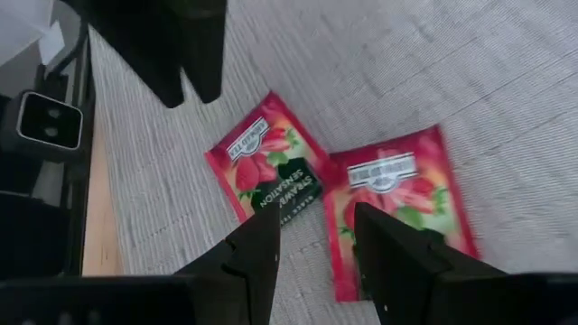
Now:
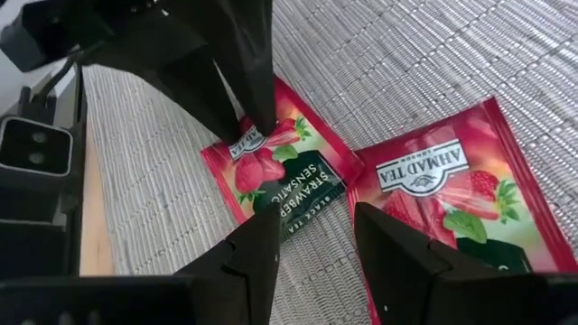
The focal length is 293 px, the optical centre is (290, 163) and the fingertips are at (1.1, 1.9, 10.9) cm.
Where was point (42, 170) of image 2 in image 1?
[55, 142]
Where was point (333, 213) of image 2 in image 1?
[314, 208]
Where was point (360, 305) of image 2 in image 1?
[326, 279]
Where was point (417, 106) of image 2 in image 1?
[384, 124]
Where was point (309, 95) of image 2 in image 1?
[299, 108]
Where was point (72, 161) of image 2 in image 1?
[82, 137]
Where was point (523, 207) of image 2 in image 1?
[449, 206]
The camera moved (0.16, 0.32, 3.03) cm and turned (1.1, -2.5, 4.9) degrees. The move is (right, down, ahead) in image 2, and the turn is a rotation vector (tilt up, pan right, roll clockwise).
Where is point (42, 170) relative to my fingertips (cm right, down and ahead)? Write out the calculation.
Same point in image 1: (55, 142)
Lens distortion: small
Corrected for the turn = (55, 142) rotated by (-1.1, 2.5, -4.9) degrees = (75, 167)
Parallax in x = 75 - 42 = 33 px
Pixels from centre = 75 - 290 = -215 px
Depth = (focal length · move right - pixels from centre · move ahead) / parallax = (293 · 0.16 - (-215) · 3.03) / 33 = (46.88 - (-651.45)) / 33 = 698.33 / 33 = 21.2 cm
Right of the camera ≈ -18.2 cm
Down from the camera ≈ 0.5 cm
Offset = (right, down, depth) - fingertips = (-18.2, 0.5, 21.2) - (1.1, 1.9, 10.9) = (-19.3, -1.4, 10.3) cm
Between the fingers? no
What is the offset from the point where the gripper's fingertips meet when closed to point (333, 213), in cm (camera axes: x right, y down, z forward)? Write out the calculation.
Same point in image 1: (314, 208)
Lens distortion: small
Corrected for the turn = (314, 208) rotated by (-1.1, 2.5, -4.9) degrees = (331, 211)
Parallax in x = 331 - 333 = -2 px, too small to triangulate
Depth ≈ 13.0 cm
Right of the camera = (x - centre x) · depth / focal length = (333 - 290) · 13.0 / 293 = 1.9 cm
Down from the camera = (y - centre y) · depth / focal length = (213 - 163) · 13.0 / 293 = 2.2 cm
Offset = (right, down, depth) - fingertips = (1.9, 2.2, 13.0) - (1.1, 1.9, 10.9) = (0.8, 0.3, 2.1) cm
Between the fingers? no
